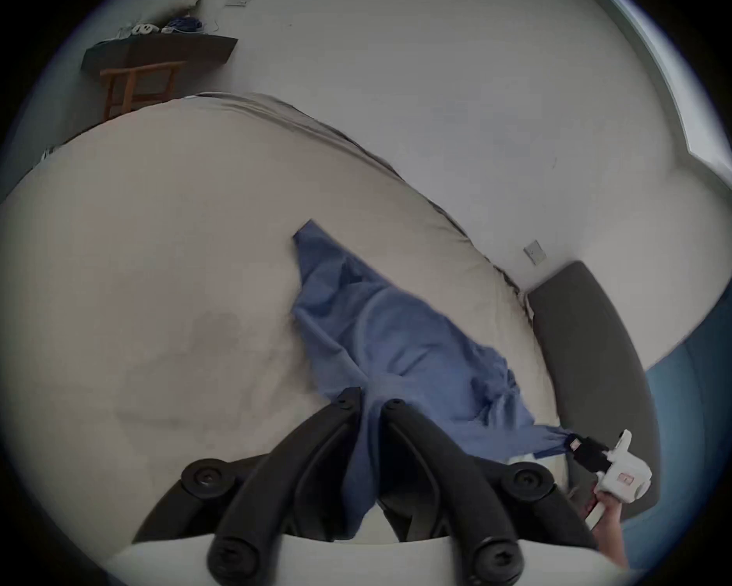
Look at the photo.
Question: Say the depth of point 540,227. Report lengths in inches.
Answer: 37.5 inches or so.

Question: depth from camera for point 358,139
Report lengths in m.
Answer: Around 0.881 meters.

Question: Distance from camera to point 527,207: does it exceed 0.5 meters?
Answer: Yes.

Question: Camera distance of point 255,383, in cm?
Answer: The camera is 19.6 centimeters from point 255,383.

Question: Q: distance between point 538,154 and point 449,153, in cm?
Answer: approx 45.9 centimeters

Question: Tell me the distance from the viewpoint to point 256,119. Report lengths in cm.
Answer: The camera is 50.7 centimeters from point 256,119.

